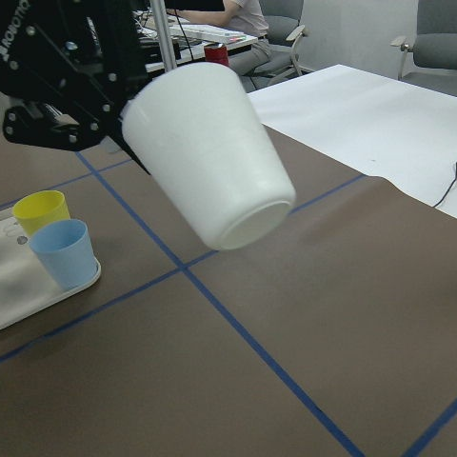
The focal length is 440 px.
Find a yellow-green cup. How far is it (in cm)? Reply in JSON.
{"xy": [41, 208], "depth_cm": 70.6}
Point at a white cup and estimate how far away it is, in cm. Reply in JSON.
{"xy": [234, 180], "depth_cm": 27.5}
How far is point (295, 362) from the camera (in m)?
0.522
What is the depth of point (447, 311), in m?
0.569
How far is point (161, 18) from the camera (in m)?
1.242
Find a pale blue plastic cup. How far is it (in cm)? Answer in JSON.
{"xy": [60, 245], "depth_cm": 65.1}
